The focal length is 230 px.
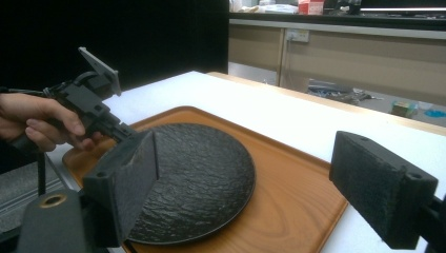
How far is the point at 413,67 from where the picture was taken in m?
1.199

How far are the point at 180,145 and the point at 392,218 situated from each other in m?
0.319

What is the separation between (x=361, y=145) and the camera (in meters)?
0.085

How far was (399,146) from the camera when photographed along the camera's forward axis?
0.388 m

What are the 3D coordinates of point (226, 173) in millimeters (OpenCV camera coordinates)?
(5, 63, 308)

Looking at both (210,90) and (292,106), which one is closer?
(292,106)

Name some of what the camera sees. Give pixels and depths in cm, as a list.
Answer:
- plate (200, 169): 32.1 cm
- tray (300, 194): 29.2 cm

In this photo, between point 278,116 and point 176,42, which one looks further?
point 176,42

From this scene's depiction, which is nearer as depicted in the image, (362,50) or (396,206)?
(396,206)

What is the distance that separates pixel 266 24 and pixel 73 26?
44.16 inches

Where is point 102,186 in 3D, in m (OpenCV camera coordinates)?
(-0.032, 0.016, 0.061)

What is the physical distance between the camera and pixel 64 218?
0.053 meters

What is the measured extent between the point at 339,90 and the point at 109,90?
230.0 centimetres

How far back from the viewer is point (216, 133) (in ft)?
1.238

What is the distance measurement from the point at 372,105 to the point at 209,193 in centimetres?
222.6

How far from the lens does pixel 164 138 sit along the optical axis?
373 millimetres

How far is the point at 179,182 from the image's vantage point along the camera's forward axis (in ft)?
0.991

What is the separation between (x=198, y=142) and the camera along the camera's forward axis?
1.196 feet
